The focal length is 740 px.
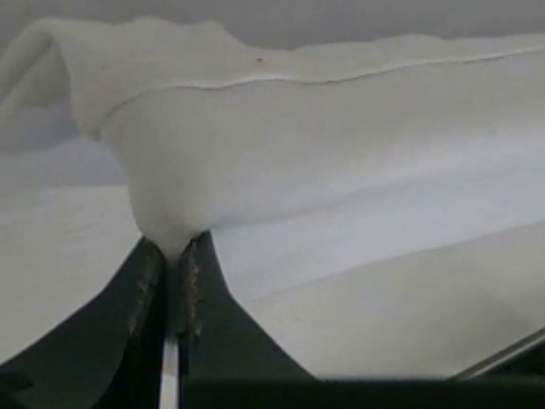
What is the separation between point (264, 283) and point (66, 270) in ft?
0.279

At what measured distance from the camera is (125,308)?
0.325 ft

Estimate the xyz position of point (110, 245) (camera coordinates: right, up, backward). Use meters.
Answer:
(-0.053, -0.013, -0.239)

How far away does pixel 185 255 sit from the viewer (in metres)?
0.127

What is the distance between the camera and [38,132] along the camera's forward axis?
0.195m

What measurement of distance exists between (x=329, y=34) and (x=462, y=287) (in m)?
0.238

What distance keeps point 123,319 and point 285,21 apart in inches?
6.02

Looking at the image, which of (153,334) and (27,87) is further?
(27,87)

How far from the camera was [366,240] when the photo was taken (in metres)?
0.195

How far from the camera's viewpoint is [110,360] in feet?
0.268

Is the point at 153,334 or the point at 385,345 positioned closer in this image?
the point at 153,334

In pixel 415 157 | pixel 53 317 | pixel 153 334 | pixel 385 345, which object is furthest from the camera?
pixel 385 345

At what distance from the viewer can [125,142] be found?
141 mm

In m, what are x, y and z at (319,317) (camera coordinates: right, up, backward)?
(0.021, -0.052, -0.354)

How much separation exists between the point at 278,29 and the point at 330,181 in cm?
8.1

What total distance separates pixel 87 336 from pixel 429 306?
356 millimetres

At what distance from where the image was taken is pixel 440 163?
0.189m

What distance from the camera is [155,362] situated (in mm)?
82

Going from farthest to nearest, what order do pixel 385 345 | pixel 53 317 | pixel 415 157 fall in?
pixel 385 345
pixel 53 317
pixel 415 157

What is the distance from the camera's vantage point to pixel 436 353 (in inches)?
18.66

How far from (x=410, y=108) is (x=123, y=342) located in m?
0.115

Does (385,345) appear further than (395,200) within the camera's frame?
Yes

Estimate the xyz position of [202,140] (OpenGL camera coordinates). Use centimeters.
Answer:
(-1.4, 1.3, -14.3)
